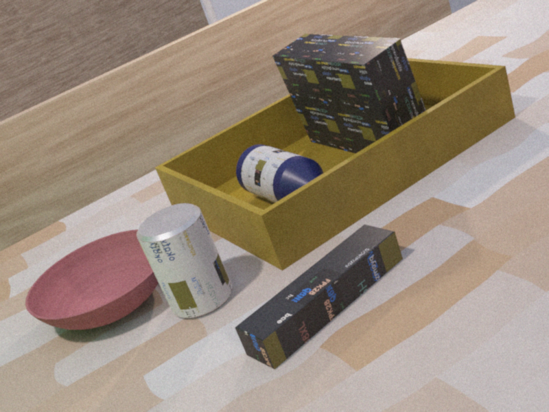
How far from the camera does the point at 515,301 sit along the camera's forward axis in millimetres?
667

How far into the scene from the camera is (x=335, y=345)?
696 mm

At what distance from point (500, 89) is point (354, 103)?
19.2 centimetres

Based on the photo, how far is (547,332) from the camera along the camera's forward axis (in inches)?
24.36

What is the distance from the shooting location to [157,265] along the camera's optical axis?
2.586ft

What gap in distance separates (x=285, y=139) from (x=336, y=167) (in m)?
0.308

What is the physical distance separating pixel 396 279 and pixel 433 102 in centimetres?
43.5

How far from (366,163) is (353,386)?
317 mm

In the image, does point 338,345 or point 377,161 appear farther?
point 377,161

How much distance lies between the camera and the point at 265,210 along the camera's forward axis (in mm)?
820

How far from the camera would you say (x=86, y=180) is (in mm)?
1353

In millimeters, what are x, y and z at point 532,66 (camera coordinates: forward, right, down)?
(1131, 395, -214)

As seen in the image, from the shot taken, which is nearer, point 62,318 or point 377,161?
point 62,318

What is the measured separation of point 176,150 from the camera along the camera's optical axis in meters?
1.425

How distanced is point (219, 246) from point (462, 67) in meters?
0.415

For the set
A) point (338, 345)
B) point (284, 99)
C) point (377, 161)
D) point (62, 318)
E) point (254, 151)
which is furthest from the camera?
point (284, 99)

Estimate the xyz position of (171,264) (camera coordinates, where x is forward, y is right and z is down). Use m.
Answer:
(0.781, -0.109, 0.062)

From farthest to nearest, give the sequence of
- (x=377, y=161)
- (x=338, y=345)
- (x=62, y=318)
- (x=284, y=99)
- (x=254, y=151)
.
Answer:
(x=284, y=99), (x=254, y=151), (x=377, y=161), (x=62, y=318), (x=338, y=345)

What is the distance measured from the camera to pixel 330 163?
1052 mm

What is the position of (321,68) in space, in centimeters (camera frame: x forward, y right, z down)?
(98.6, 6.3, -18.4)

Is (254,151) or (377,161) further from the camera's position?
(254,151)

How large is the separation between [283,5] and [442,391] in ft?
3.374

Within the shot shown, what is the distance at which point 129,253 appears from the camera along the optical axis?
3.139 ft
